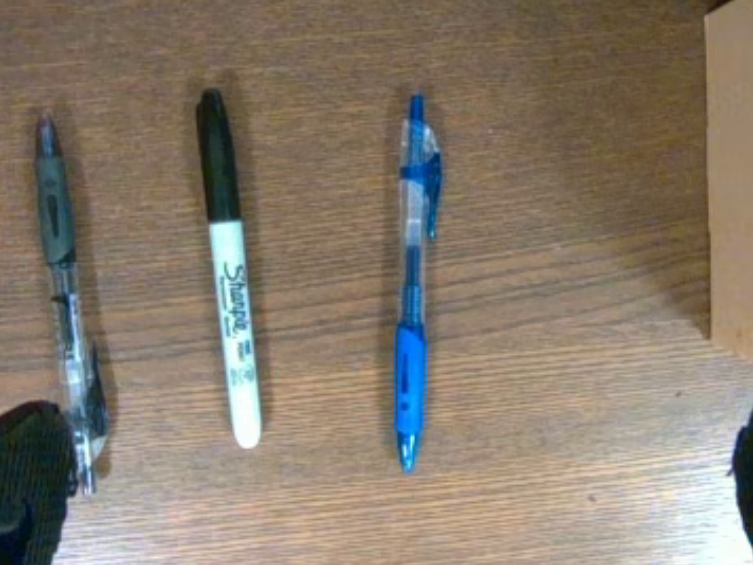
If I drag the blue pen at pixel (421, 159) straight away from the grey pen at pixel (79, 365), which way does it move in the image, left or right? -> Right.
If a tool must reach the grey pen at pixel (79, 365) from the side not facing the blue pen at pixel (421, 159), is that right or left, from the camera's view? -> Left.
